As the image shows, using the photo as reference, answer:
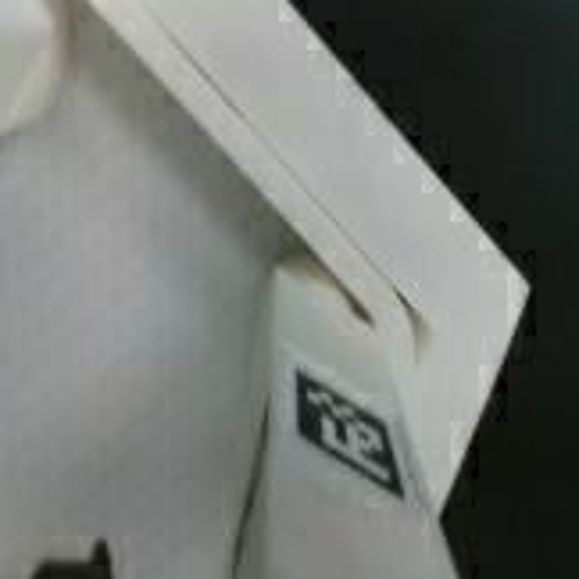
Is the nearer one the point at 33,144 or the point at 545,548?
the point at 33,144

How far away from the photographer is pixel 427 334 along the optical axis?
0.160 m

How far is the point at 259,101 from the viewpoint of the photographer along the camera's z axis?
15.1 centimetres

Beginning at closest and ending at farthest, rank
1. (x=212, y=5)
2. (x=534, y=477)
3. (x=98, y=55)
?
1. (x=212, y=5)
2. (x=98, y=55)
3. (x=534, y=477)

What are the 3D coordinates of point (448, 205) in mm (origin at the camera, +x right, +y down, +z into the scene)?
(44, -13, 155)

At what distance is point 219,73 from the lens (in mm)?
149

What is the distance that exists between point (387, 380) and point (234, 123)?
5.6cm

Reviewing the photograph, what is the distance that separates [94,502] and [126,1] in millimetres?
96

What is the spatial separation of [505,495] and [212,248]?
11.2 centimetres

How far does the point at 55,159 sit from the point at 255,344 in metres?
0.069

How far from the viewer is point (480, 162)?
0.180 meters

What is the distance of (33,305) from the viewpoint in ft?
0.602

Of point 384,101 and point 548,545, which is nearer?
point 384,101

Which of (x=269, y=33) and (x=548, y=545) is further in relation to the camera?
(x=548, y=545)

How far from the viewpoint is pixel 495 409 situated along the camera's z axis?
0.191 meters

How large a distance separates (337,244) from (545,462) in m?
0.094

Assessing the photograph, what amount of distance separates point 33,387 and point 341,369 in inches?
4.41

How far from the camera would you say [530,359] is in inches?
7.44

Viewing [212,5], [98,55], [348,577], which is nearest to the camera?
[348,577]

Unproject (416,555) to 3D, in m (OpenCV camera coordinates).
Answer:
(0.020, 0.023, 0.087)

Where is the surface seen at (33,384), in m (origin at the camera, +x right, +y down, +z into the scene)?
(-0.083, 0.017, 0.187)

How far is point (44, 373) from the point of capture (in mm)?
186

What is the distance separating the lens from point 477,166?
0.180 metres
